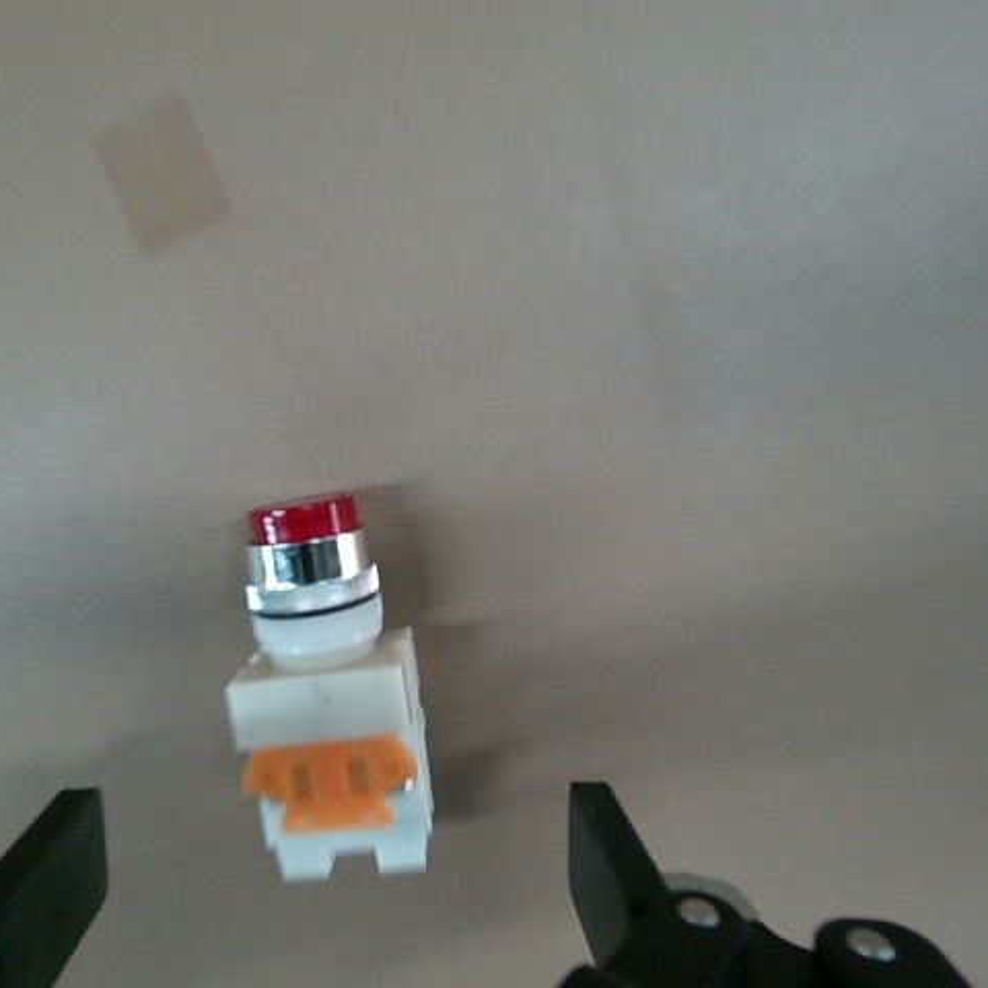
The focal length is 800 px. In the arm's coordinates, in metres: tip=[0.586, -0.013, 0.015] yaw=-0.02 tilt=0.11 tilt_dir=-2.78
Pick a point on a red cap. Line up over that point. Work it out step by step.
Red cap: at (305, 519)
Where the gripper would land: (341, 802)
Gap right in the picture ≈ -0.007 m
Gap up in the picture ≈ 0.059 m
Picture right, in the arm's axes = (cos(yaw), sin(yaw)) = (cos(-0.02), sin(-0.02)) = (1.000, -0.020)
Picture up, in the arm's axes = (-sin(yaw), cos(yaw)) = (0.020, 1.000)
Move = gap right · picture right + gap up · picture up = -0.007 · (1.000, -0.020) + 0.059 · (0.020, 1.000) = (-0.006, 0.059) m
Target = tip + move = (0.586, -0.013) + (-0.006, 0.059) = (0.580, 0.046) m
Distance to move = √((-0.006)² + 0.059²) = 0.059 m
Already lined up (within 0.02 m)? 0.059 ≥ 0.02, so no
